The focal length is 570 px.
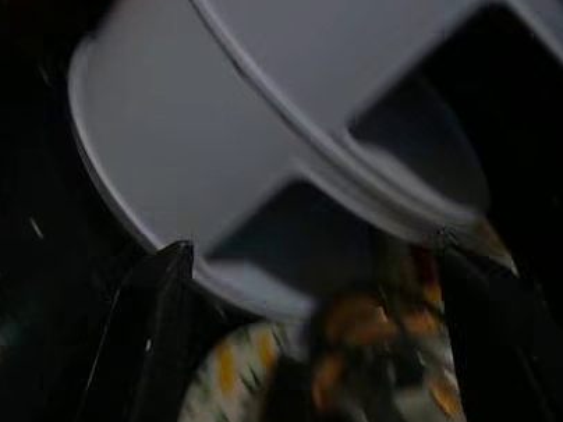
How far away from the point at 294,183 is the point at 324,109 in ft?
0.114

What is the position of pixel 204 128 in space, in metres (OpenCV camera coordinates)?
(-0.033, -0.036, 0.237)

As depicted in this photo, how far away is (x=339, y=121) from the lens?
0.219m

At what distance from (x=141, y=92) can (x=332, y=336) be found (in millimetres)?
149

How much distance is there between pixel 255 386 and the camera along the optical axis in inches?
10.68

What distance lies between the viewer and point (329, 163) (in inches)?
8.96

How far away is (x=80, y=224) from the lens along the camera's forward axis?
27.2 centimetres

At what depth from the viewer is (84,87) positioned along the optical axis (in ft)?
0.960

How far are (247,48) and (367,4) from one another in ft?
0.165

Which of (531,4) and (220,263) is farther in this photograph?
(220,263)

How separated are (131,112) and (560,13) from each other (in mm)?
180

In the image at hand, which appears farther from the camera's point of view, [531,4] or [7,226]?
[7,226]

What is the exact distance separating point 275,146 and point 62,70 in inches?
7.20

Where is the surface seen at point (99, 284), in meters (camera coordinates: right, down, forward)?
(-0.084, 0.034, 0.258)

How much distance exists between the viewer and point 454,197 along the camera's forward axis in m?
0.286

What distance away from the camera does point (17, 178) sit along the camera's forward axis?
0.262m

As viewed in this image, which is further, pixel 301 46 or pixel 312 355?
pixel 312 355

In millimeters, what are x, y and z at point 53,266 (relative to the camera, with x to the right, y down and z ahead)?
(-101, 24, 246)

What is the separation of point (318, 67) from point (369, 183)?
2.05 inches

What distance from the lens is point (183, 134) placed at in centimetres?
24.3

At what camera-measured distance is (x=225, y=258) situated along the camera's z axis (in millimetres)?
285
